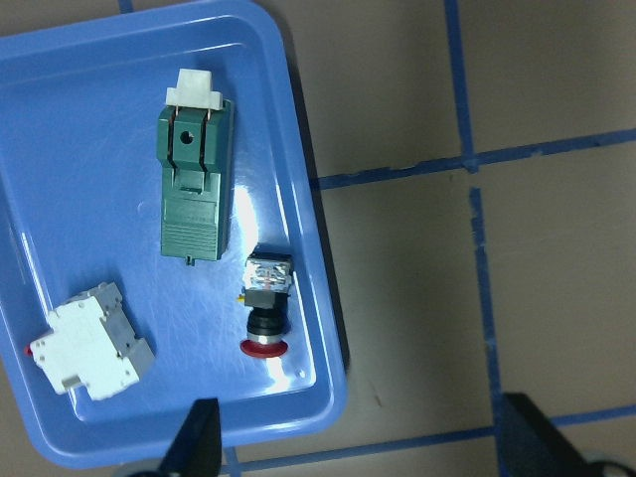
Prompt: In tool terms, how much left/right and up/down until the tool tip points at the blue tray near (x=82, y=86)?
Response: left by 0.193 m, then up by 0.151 m

Prompt: how far in front of the tool tip is the blue tray near (x=82, y=86), along the approach
Response: approx. 0.203 m

